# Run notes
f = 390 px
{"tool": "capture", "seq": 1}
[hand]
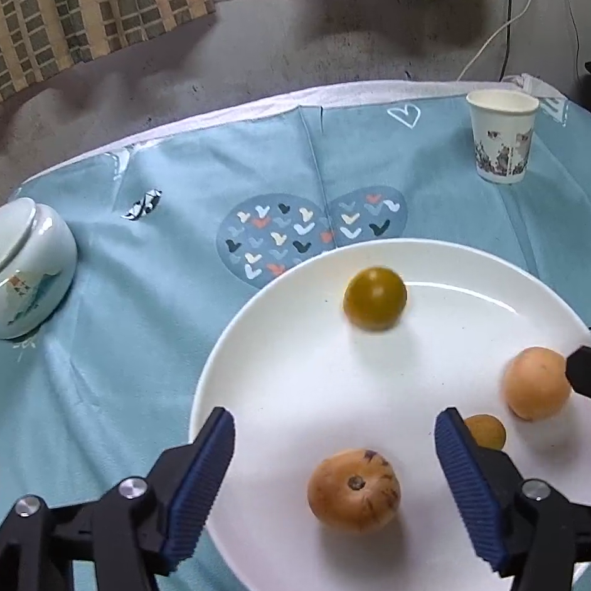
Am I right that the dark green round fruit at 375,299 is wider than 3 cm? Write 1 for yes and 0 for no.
1
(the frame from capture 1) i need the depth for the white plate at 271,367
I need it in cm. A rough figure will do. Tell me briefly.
24 cm or so.
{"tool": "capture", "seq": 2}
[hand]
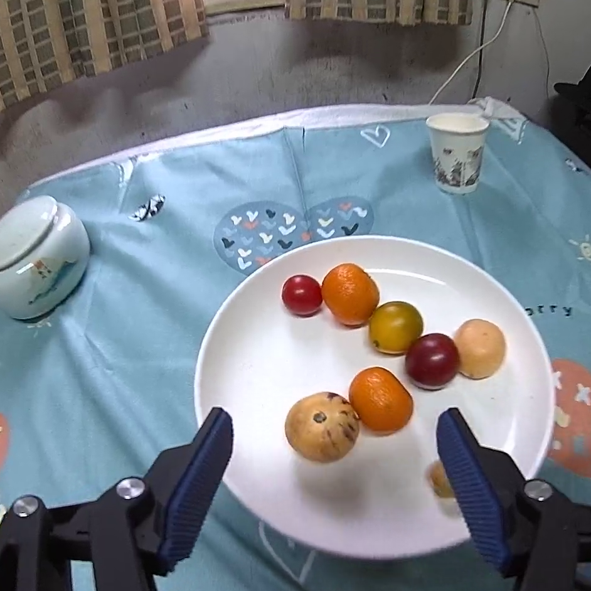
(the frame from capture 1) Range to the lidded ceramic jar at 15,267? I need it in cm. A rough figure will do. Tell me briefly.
The camera is 24 cm from the lidded ceramic jar at 15,267.
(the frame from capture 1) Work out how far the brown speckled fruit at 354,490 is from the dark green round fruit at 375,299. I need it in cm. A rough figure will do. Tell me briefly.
Around 11 cm.
